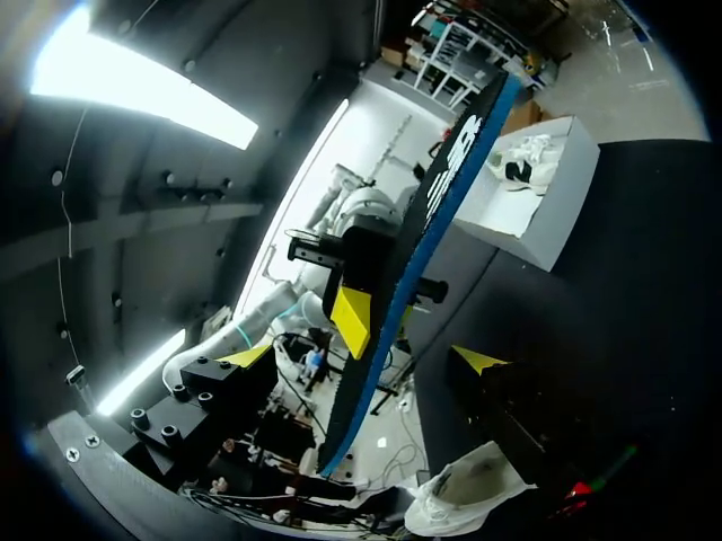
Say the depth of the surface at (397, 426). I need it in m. Depth: 1.61 m.
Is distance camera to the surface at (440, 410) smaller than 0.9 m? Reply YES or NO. YES
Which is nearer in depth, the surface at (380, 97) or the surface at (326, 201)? The surface at (326, 201) is closer to the camera.
